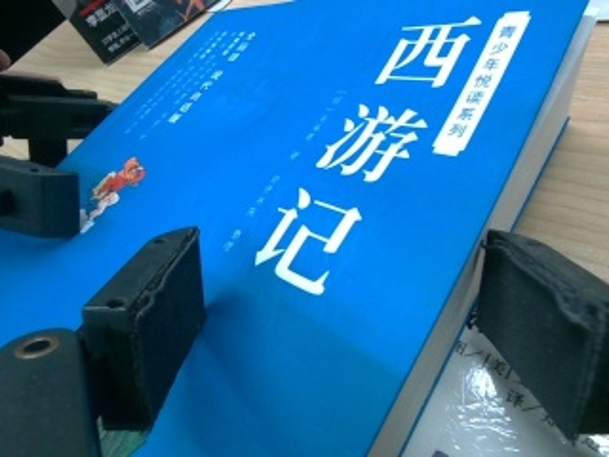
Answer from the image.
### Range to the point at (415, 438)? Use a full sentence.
The point at (415, 438) lies at roughly 10.0 cm from the camera.

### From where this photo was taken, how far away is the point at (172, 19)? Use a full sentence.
The distance from the camera to the point at (172, 19) is 32.2 cm.

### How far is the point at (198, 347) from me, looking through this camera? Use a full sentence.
In camera coordinates, the point at (198, 347) has a depth of 8.6 cm.

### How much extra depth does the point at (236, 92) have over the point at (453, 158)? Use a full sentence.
The distance from the camera to the point at (236, 92) exceeds that to the point at (453, 158) by 6.1 cm.

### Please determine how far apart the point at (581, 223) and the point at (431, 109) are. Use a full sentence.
A straight line from the point at (581, 223) to the point at (431, 109) would be 6.7 cm long.

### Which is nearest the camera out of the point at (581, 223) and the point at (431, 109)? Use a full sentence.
Between the point at (581, 223) and the point at (431, 109), the one closer to the camera is the point at (431, 109).

